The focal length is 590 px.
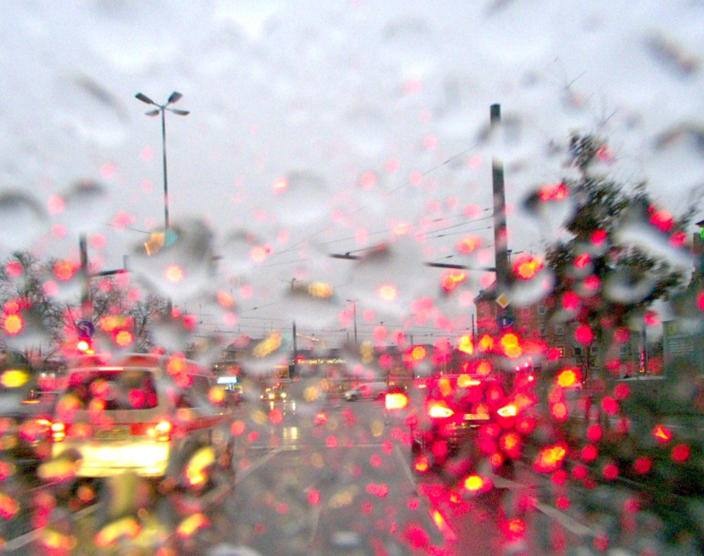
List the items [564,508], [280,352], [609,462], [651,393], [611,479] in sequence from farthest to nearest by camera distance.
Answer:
1. [280,352]
2. [651,393]
3. [609,462]
4. [611,479]
5. [564,508]

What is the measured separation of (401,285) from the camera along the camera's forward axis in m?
20.7

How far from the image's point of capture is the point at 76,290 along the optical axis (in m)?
18.7

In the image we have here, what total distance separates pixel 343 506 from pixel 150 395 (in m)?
3.31

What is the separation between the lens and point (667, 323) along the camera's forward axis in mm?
31966

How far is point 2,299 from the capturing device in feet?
58.3

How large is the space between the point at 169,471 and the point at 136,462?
1.62 feet

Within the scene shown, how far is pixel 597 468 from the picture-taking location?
9.84 metres

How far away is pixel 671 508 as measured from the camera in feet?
23.1

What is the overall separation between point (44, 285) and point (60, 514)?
12.1 m

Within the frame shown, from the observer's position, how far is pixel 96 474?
8035mm

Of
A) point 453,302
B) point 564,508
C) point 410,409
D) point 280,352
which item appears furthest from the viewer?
point 280,352

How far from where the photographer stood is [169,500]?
797cm

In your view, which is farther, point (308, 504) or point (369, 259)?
point (369, 259)

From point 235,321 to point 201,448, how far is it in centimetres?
1021

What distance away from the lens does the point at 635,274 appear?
1158cm

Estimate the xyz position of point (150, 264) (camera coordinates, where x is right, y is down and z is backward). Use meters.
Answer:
(-6.63, -0.38, -19.24)

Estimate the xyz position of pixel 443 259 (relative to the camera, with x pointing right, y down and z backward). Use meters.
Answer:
(3.00, -0.51, -20.57)

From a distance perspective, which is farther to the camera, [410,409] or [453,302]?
[453,302]

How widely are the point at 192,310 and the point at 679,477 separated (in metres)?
15.3

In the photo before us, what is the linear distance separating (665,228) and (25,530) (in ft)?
38.2

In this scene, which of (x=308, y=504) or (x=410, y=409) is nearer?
(x=308, y=504)

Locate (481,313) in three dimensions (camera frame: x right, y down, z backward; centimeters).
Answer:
(430, 124, -2036)
